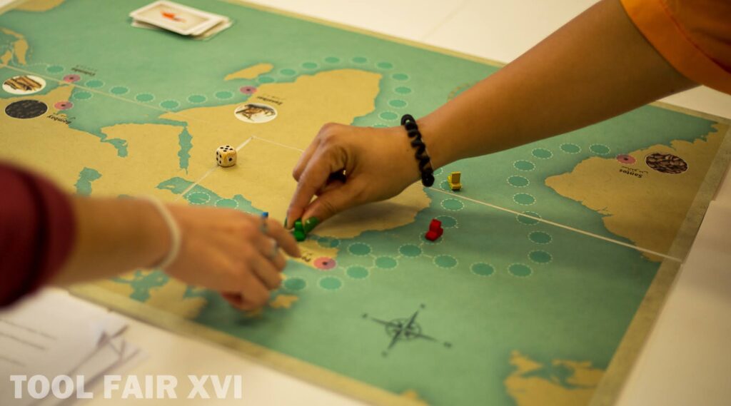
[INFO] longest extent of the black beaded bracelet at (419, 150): 7.0 centimeters
